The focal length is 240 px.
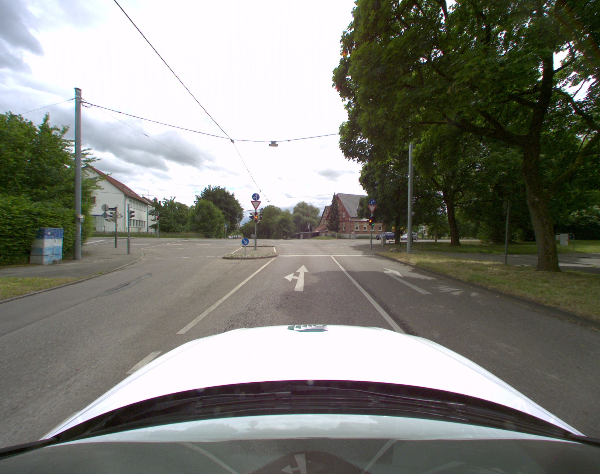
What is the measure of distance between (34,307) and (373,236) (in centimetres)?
5473

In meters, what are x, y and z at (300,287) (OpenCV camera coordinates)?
(0.02, 1.35, 6.64)

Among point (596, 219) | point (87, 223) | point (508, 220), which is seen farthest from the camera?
point (596, 219)

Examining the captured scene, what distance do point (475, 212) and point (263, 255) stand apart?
2183 centimetres

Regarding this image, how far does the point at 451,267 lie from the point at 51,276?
14167 mm

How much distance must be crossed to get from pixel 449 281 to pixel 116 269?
12.7 meters

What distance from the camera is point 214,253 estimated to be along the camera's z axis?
17.2m

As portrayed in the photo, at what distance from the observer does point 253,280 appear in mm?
7617

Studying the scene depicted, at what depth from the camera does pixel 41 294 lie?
6217 millimetres

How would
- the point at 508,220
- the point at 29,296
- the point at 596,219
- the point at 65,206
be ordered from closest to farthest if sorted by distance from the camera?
the point at 29,296
the point at 508,220
the point at 65,206
the point at 596,219

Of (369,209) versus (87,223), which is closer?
(87,223)

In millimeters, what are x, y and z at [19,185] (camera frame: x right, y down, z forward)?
(-13537, -2477, 11883)

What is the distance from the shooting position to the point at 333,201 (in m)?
54.1

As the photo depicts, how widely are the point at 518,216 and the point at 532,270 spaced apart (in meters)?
22.3

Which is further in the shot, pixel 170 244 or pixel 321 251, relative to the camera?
pixel 170 244

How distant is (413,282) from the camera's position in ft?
25.0

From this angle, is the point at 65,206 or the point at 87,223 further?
the point at 87,223

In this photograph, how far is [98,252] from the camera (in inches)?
688

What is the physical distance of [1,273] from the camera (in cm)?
836

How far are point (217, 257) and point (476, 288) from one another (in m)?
12.8

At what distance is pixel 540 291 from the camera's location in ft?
18.0

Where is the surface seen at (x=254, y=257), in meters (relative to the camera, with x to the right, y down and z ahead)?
(-2.50, 1.11, 13.49)

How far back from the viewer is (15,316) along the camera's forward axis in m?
4.61
